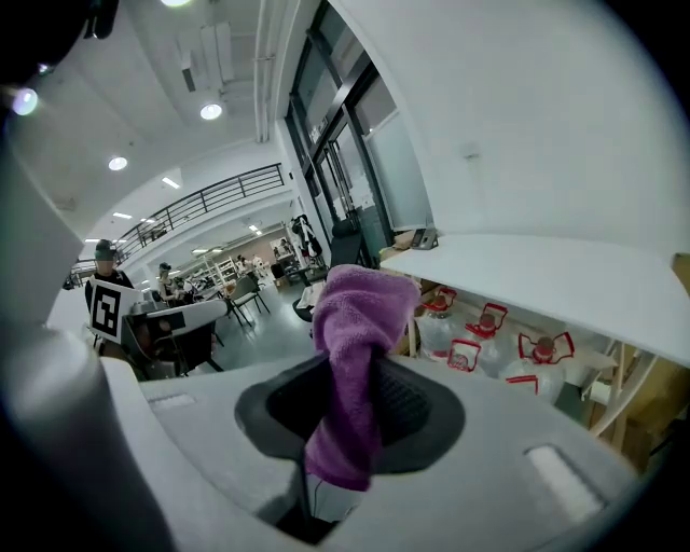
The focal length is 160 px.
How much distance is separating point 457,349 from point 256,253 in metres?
6.14

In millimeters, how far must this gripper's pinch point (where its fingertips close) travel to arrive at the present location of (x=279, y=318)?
2779

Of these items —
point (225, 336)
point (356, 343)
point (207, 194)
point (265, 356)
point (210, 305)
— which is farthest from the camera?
point (207, 194)

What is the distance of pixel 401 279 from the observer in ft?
0.36

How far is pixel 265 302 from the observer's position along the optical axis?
11.533ft

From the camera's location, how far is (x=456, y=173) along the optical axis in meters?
0.81

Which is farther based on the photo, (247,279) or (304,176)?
(304,176)

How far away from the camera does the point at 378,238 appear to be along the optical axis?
8.009ft

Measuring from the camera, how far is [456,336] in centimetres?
70.3

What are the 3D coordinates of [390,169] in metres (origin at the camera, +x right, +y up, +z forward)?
(0.501, 1.200, 1.681)

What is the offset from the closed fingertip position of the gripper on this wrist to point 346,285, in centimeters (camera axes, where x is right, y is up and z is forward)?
(0.6, 4.5, 0.1)

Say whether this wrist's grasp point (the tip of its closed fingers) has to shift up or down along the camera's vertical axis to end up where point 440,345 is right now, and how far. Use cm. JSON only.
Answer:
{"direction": "down", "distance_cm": 34.4}

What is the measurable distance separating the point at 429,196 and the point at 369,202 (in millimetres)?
1314

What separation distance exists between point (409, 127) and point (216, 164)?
6030mm

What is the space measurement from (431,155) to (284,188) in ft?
16.15

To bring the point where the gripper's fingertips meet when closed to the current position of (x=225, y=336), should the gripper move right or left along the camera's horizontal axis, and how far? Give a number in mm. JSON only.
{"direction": "left", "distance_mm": 2119}

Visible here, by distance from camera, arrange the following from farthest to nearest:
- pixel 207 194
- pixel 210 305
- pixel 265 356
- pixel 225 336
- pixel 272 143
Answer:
pixel 272 143 > pixel 207 194 > pixel 225 336 > pixel 265 356 > pixel 210 305

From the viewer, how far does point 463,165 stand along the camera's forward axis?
755 mm

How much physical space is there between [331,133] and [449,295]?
9.422 feet

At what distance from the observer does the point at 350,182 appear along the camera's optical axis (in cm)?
243.4

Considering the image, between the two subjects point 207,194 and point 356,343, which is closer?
point 356,343

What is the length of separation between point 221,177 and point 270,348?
17.930 ft

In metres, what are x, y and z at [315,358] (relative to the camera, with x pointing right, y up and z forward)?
(-0.019, -0.051, 0.089)

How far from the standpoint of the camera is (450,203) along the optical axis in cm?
94.6

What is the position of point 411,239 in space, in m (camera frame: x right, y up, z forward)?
(0.440, 0.230, 1.076)

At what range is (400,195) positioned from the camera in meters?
1.75

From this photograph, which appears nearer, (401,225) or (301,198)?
(401,225)
